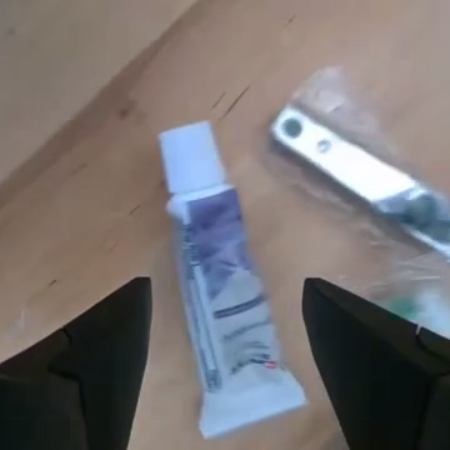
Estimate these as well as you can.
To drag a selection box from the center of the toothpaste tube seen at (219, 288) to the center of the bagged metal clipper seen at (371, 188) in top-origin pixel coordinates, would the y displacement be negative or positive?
negative

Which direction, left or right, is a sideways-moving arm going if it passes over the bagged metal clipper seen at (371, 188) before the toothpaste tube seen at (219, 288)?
left

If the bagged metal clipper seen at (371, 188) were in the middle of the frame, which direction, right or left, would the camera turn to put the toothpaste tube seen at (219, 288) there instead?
left

